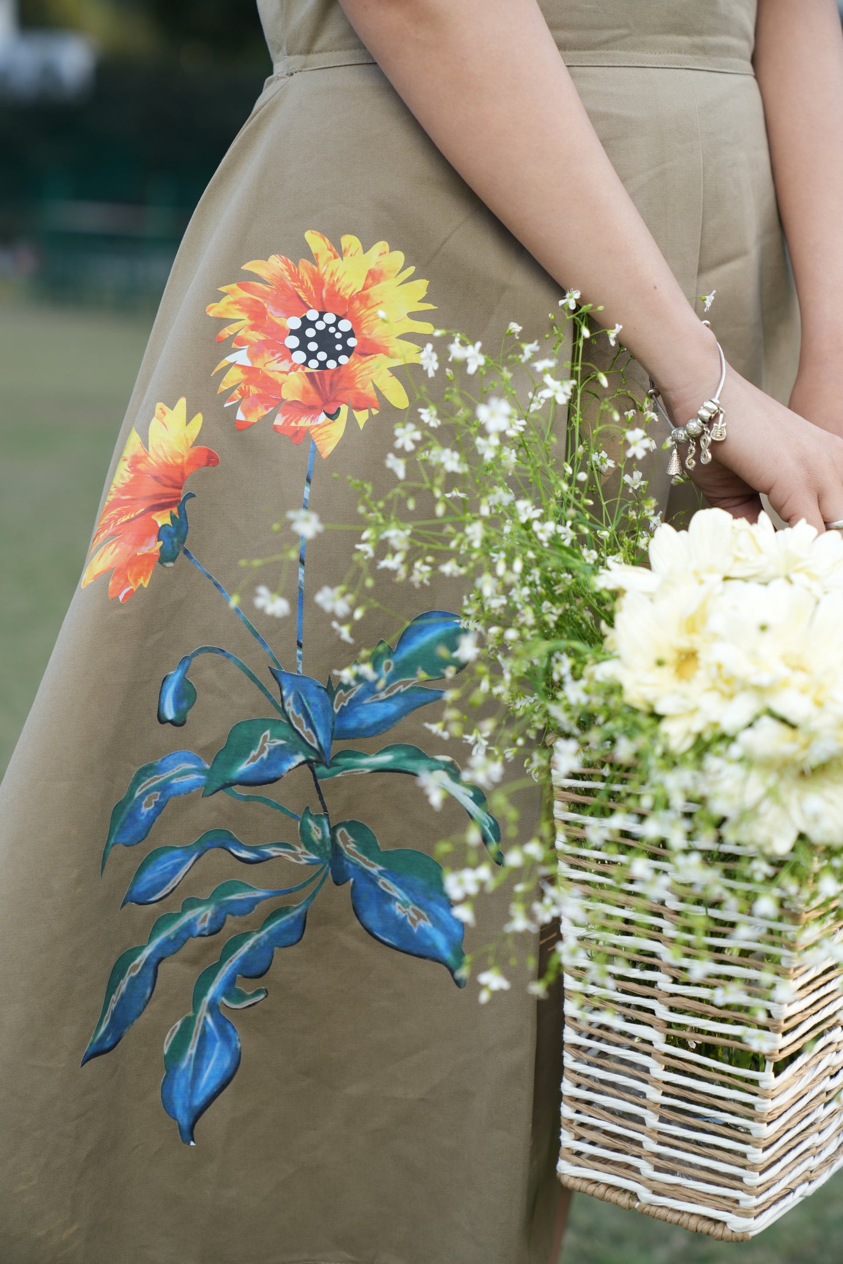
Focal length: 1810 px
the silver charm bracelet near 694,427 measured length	75 millimetres
